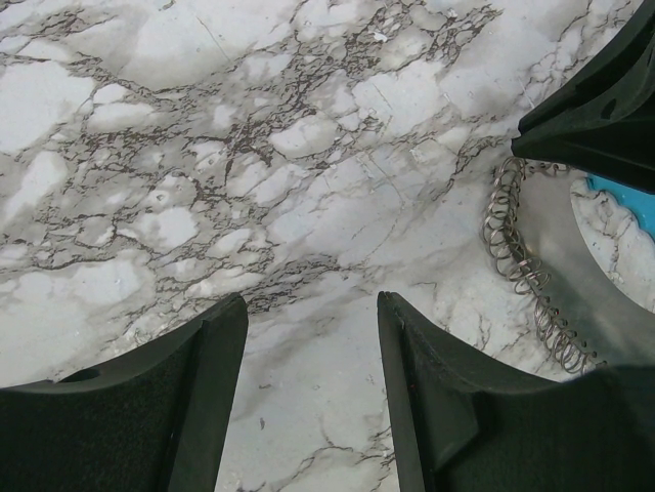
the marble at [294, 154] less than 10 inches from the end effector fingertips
Yep

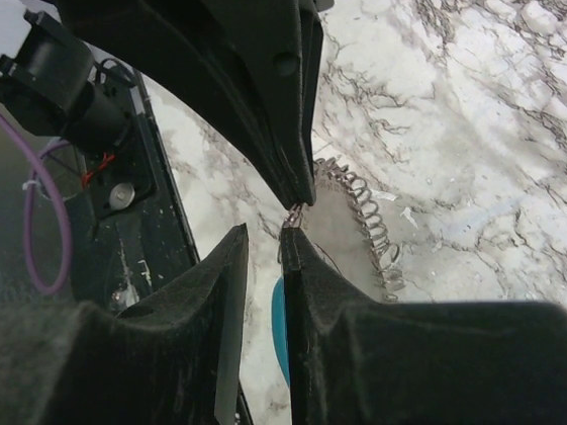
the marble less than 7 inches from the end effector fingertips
Nope

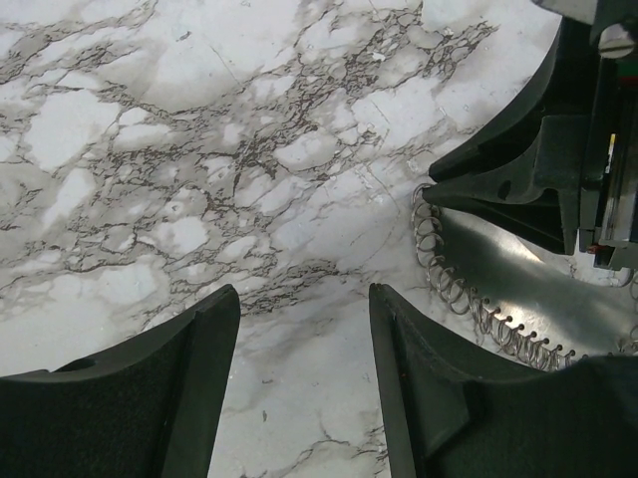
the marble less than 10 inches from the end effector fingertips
Yep

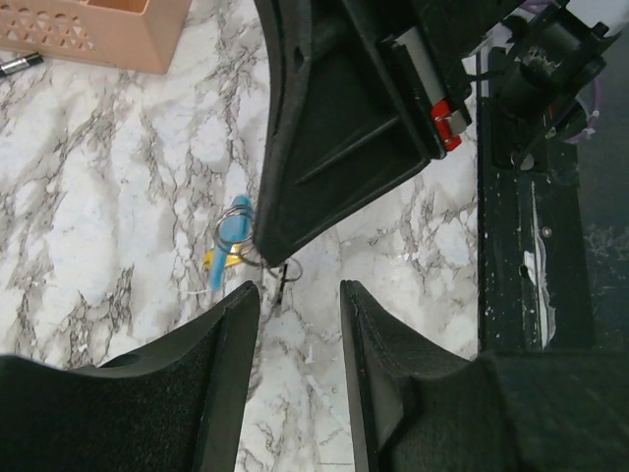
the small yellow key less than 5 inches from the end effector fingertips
Nope

